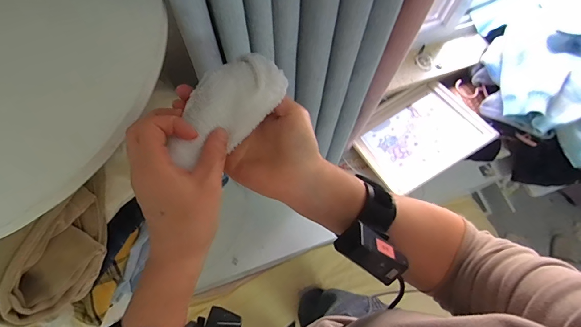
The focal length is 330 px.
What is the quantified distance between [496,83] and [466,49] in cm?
23.1

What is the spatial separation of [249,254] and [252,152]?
751mm

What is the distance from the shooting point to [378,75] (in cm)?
65.9

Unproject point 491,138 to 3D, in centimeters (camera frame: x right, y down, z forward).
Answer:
(60.1, -7.5, 100.1)

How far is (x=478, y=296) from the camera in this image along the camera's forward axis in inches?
12.04

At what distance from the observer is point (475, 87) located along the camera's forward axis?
3.487 feet

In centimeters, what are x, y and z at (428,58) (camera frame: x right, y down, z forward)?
(45.6, -34.9, 110.6)

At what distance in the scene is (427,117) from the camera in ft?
3.55

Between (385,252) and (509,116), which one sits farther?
(509,116)

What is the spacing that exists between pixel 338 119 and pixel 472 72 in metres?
0.61

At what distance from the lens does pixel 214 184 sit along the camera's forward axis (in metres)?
0.28

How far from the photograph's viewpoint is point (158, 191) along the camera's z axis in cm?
25.5

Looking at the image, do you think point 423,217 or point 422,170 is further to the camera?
point 422,170

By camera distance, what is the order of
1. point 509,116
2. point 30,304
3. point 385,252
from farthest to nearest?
1. point 509,116
2. point 30,304
3. point 385,252

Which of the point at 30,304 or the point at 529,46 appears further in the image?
the point at 529,46

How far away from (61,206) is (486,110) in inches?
41.85

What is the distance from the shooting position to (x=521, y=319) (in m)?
0.23

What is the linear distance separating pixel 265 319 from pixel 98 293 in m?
0.86

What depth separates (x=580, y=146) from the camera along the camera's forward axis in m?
0.95

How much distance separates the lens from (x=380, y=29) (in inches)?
19.33

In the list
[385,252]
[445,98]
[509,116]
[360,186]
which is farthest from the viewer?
[445,98]

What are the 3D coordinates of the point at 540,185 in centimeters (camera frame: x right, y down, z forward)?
(81.5, 7.0, 108.9)

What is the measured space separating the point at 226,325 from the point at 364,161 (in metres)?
0.90
